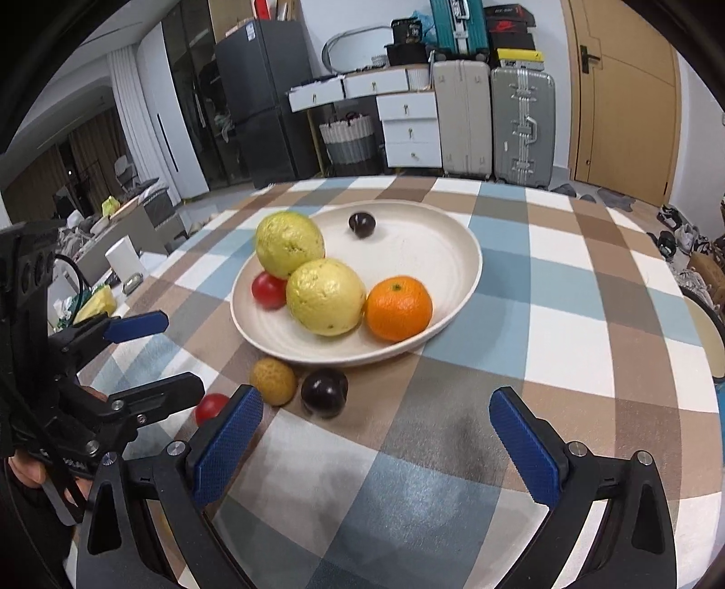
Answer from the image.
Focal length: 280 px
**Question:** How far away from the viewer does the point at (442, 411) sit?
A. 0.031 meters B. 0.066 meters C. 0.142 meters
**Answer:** C

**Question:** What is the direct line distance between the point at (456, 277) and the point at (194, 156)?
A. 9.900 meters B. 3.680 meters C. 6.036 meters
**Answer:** B

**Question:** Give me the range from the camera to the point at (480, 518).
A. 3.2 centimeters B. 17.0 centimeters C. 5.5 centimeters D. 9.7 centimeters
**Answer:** D

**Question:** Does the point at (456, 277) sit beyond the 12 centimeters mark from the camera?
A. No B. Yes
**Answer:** B

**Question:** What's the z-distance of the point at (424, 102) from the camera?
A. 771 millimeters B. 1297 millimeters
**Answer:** B

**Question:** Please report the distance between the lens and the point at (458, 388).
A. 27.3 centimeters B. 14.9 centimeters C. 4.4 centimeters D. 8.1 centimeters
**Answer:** B

